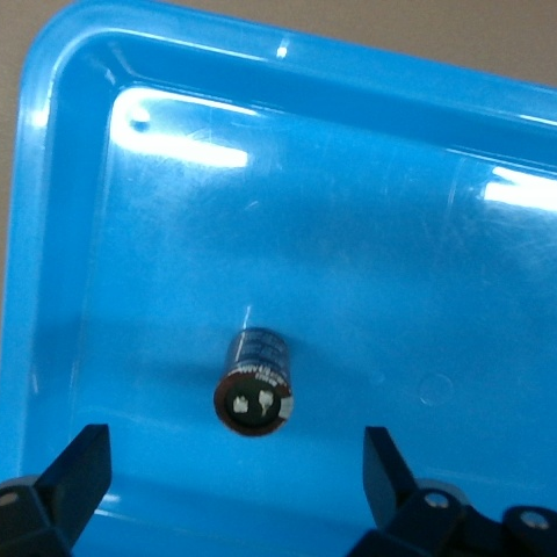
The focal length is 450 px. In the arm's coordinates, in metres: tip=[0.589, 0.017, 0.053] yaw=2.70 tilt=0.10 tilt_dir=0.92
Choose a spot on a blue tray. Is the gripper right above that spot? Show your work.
Blue tray: at (421, 219)
Spot straight below the gripper: (238, 440)
Offset right in the image: about 0.080 m
Offset up in the image: about 0.081 m
Image right, in the arm's axes = (cos(yaw), sin(yaw)) = (cos(2.70), sin(2.70)) = (-0.904, 0.427)
Image up, in the arm's axes = (-sin(yaw), cos(yaw)) = (-0.427, -0.904)
Move = offset right * image right + offset up * image up = 0.080 * (-0.904, 0.427) + 0.081 * (-0.427, -0.904) = (-0.107, -0.039) m
Goal = tip + move = (0.589, 0.017) + (-0.107, -0.039) = (0.482, -0.022) m
Length of the move = sqrt((-0.107)^2 + (-0.039)^2) = 0.114 m
Lined up (within 0.02 m)? 0.114 >= 0.02, so no
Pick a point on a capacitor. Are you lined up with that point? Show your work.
Capacitor: at (254, 388)
Spot straight below the gripper: (238, 440)
Offset right in the image: about 0.007 m
Offset up in the image: about 0.021 m
Image right, in the arm's axes = (cos(yaw), sin(yaw)) = (cos(2.70), sin(2.70)) = (-0.904, 0.427)
Image up, in the arm's axes = (-sin(yaw), cos(yaw)) = (-0.427, -0.904)
Move = offset right * image right + offset up * image up = 0.007 * (-0.904, 0.427) + 0.021 * (-0.427, -0.904) = (-0.015, -0.016) m
Goal = tip + move = (0.589, 0.017) + (-0.015, -0.016) = (0.574, 0.001) m
Length of the move = sqrt((-0.015)^2 + (-0.016)^2) = 0.022 m
Lined up (within 0.02 m)? 0.022 >= 0.02, so no
